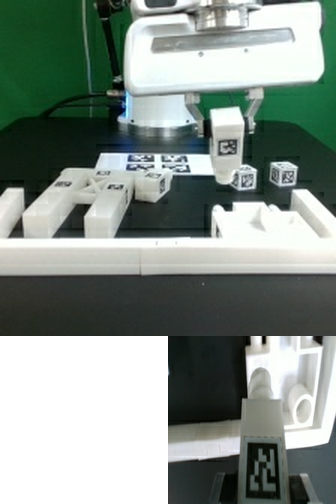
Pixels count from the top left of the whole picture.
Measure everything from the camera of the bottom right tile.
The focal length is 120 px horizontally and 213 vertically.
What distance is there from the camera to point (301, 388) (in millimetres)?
186

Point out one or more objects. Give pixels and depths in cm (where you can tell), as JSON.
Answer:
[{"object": "long white border rail", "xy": [202, 441], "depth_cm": 18.3}, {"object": "bar", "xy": [262, 426]}]

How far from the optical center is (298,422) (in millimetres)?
187

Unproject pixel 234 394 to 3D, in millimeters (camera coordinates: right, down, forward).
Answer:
(-31, -22, 197)

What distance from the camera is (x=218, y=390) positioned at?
0.192m

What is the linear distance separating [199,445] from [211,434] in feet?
0.064

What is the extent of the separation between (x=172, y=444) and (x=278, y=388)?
0.171 metres

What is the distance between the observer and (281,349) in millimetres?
181

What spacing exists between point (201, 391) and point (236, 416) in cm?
6.1

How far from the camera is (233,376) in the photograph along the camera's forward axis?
18.8 centimetres

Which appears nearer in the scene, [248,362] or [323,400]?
[248,362]

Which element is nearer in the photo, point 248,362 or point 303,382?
point 248,362

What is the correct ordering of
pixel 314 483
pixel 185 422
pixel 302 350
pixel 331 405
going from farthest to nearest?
pixel 314 483, pixel 185 422, pixel 331 405, pixel 302 350

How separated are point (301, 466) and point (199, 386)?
220 mm

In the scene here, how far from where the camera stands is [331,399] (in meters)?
0.180

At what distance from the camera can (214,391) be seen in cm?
19.2

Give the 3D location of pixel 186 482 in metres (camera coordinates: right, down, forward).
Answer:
(-0.138, 0.074, 0.245)

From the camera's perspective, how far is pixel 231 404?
0.201 metres
